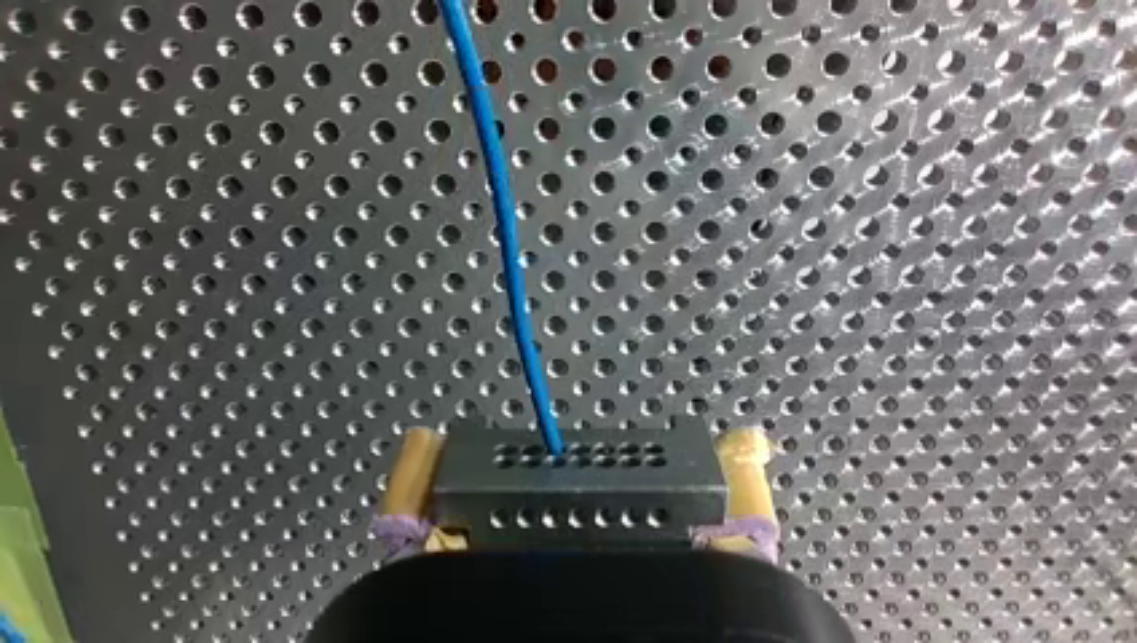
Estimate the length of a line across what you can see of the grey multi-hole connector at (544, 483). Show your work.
Real size ≈ 4.1 cm
Edge pixels: (435, 485), (722, 481)
Size in pixels = √((722 − 435)² + (485 − 481)²) = 287 px
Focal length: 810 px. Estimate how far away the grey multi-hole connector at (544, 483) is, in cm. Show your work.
Depth = focal length × real size ÷ size in pixels = 810 × 4.1 ÷ 287 = 11.6 cm
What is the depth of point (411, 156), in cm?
30.2
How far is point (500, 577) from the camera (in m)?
0.080
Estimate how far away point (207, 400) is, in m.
0.350
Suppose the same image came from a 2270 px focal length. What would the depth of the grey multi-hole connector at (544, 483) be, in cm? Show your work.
Depth = focal length × real size ÷ size in pixels = 2270 × 4.1 ÷ 287 = 32.4 cm
